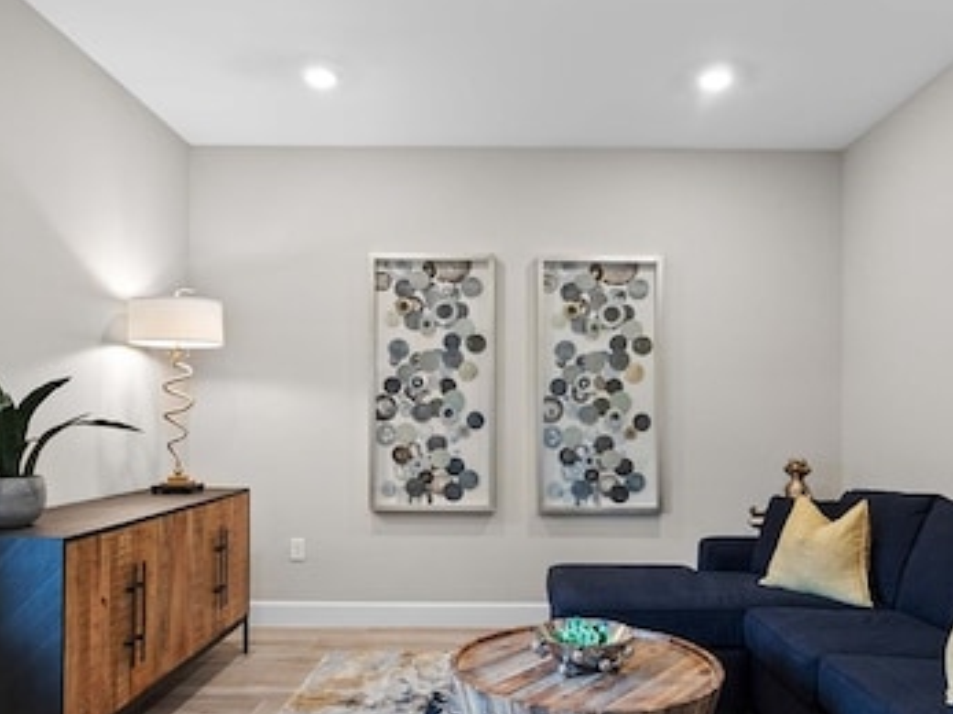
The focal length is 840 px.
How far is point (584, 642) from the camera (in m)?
2.419
